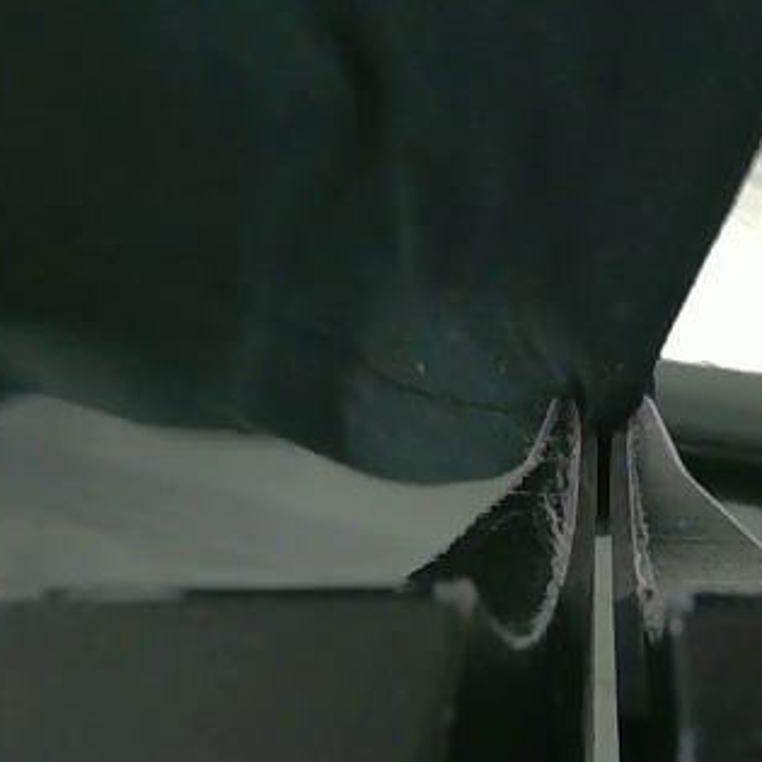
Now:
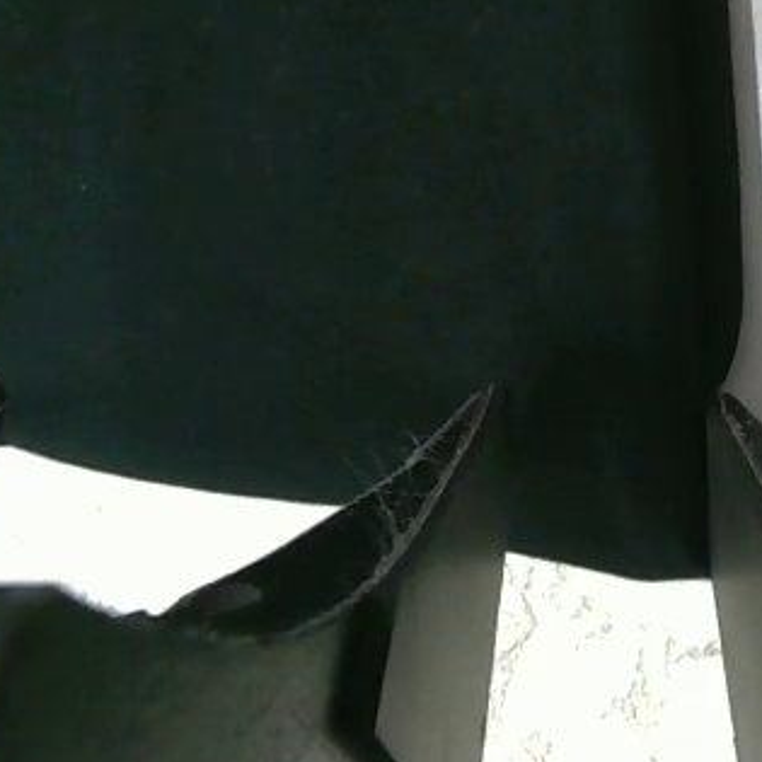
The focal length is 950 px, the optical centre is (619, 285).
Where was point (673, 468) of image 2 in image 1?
moved
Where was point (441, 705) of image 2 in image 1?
on the gripper
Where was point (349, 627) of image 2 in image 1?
on the gripper
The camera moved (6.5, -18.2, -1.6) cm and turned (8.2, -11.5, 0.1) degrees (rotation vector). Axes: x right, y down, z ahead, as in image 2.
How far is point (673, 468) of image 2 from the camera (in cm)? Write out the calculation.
Match in image 1: it moved, so can't triangulate
Depth by eye ≈ 15.3 cm
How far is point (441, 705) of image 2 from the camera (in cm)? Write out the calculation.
Match in image 1: it moves with the camera, so can't triangulate
Depth by eye ≈ 9.0 cm
